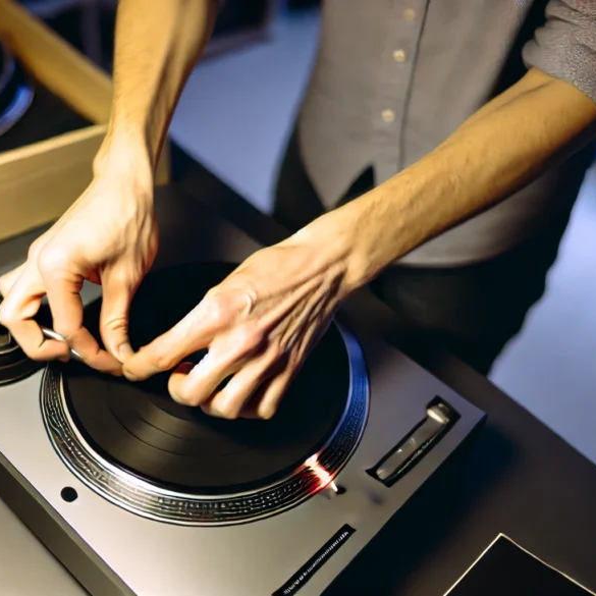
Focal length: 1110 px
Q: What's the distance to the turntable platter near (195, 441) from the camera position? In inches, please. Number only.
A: 44.3
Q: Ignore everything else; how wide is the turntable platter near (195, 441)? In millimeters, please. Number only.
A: 321
